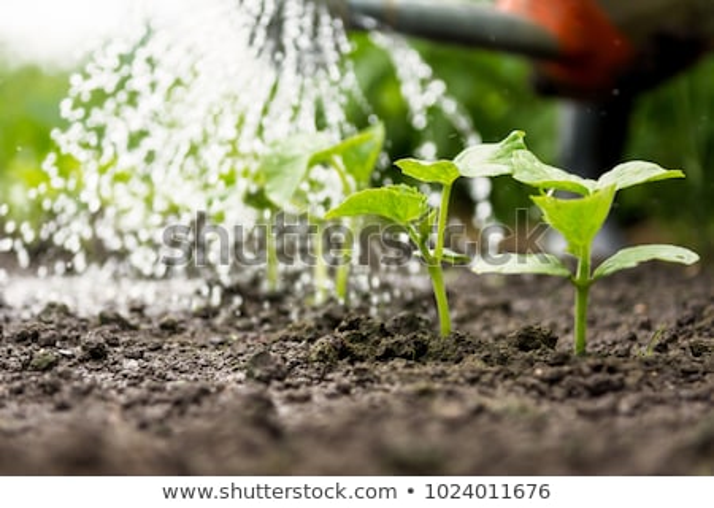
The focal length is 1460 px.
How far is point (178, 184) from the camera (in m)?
0.786
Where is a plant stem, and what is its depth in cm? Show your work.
Pixel: (581, 302)
Edges: (579, 354), (584, 250)
Span in the image = √((584 - 579)² + (354 - 250)²) = 104 px
True span ≈ 4.0 cm
Distance from the camera = focal length · true span / span in the image = 1460 · 4.0 / 104 = 56.2 cm
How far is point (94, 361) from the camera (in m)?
0.604
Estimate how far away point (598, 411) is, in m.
0.486
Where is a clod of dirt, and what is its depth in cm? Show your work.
Pixel: (533, 338)
Edges: (508, 338), (557, 338)
Span in the image = 557 - 508 = 49 px
True span ≈ 2.0 cm
Distance from the camera = focal length · true span / span in the image = 1460 · 2.0 / 49 = 59.6 cm
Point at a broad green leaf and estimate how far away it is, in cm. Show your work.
Pixel: (644, 256)
Edges: (594, 272), (695, 253)
Span in the image = √((695 - 594)² + (272 - 253)²) = 103 px
True span ≈ 3.9 cm
Distance from the camera = focal length · true span / span in the image = 1460 · 3.9 / 103 = 55.3 cm
